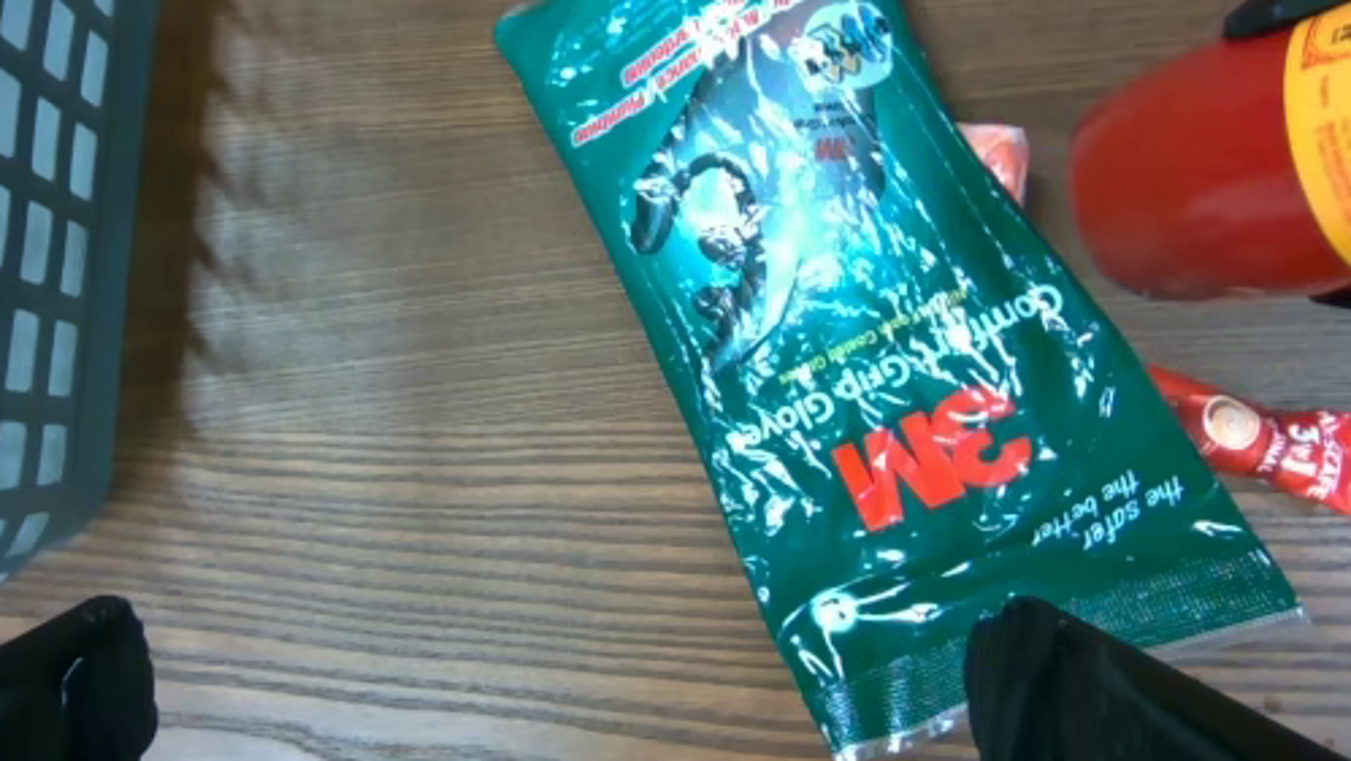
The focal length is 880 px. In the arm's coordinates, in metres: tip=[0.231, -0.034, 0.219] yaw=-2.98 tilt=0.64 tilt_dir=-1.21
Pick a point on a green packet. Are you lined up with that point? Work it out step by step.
Green packet: at (954, 464)
Going straight down, the gripper lands at: (659, 533)
Error right in the image ≈ 0.093 m
Error up in the image ≈ 0.025 m
Image right, in the arm's axes = (cos(yaw), sin(yaw)) = (cos(-2.98), sin(-2.98)) = (-0.987, -0.161)
Image up, in the arm's axes = (-sin(yaw), cos(yaw)) = (0.161, -0.987)
Move = error right · image right + error up · image up = 0.093 · (-0.987, -0.161) + 0.025 · (0.161, -0.987) = (-0.088, -0.040) m
New position = tip + move = (0.231, -0.034) + (-0.088, -0.040) = (0.143, -0.074) m
Length of the move = √((-0.088)² + (-0.040)²) = 0.097 m
Lined up (within 0.02 m)? 0.097 ≥ 0.02, so no
